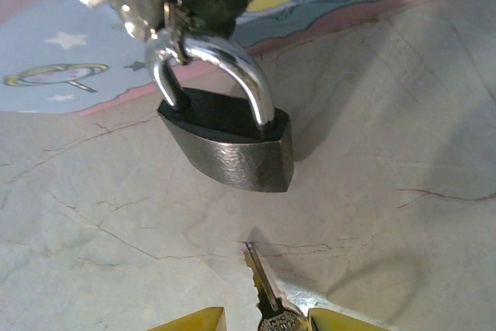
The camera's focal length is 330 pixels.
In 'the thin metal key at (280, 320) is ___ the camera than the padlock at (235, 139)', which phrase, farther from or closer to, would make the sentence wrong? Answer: Closer to.
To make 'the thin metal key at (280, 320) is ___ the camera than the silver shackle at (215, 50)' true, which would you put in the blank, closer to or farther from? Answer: Farther from.
